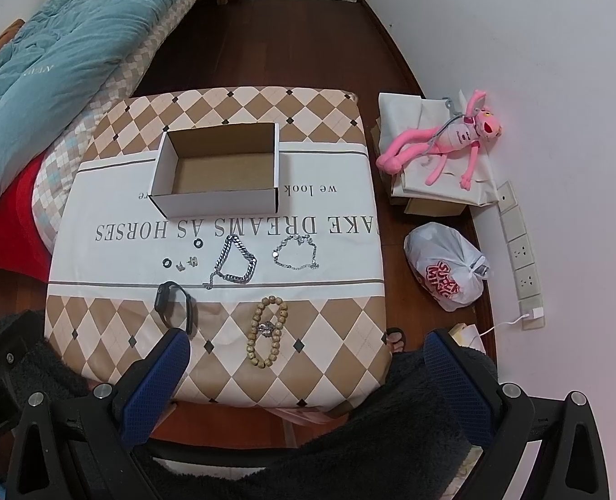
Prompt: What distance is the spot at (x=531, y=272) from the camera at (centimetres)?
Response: Roughly 60.0 cm from the viewpoint.

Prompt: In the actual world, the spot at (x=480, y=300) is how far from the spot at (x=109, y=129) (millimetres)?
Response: ~1180 mm

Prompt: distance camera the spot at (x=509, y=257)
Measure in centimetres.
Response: Its depth is about 69.8 cm.

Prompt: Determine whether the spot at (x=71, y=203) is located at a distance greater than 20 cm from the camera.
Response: yes

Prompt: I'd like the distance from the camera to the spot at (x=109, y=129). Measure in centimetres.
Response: It's roughly 44.8 cm from the lens.

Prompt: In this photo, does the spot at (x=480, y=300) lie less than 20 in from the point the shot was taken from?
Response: no

